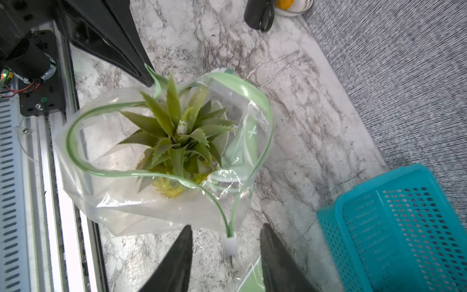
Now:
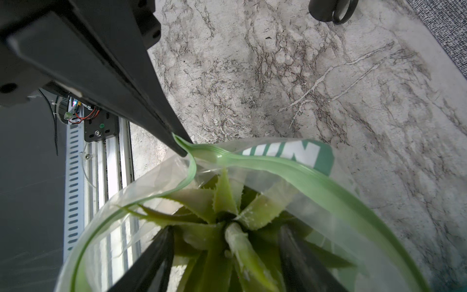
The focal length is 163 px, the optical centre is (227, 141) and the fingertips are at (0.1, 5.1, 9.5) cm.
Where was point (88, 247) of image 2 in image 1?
[76, 126]
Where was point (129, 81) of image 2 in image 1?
[119, 24]
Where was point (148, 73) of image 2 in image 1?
[130, 21]
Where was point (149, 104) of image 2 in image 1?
[131, 40]
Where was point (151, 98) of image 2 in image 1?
[131, 38]
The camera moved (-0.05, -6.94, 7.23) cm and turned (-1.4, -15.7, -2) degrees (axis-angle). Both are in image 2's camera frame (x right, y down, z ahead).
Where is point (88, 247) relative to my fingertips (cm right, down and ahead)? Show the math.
Match in image 1: (76, 126)
Lens distortion: small, but non-square pixels can throw off triangulation
Depth ≈ 9.2 cm
Right of the camera ≈ -7.8 cm
Down from the camera ≈ 5.5 cm
From the fingertips = (right, down, depth) - fingertips = (-7.8, 5.5, 9.2) - (0.1, 5.1, 9.5) = (-7.9, 0.4, -0.3) cm
Between the fingers? no
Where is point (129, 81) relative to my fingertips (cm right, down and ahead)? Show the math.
Match in image 1: (119, 24)
Lens distortion: small, but non-square pixels can throw off triangulation
Depth ≈ 8.1 cm
Right of the camera ≈ -4.9 cm
Down from the camera ≈ -2.8 cm
From the fingertips = (right, down, depth) - fingertips = (-4.9, -2.8, 8.1) - (0.1, 5.1, 9.5) = (-5.0, -7.9, -1.4) cm
Between the fingers? no
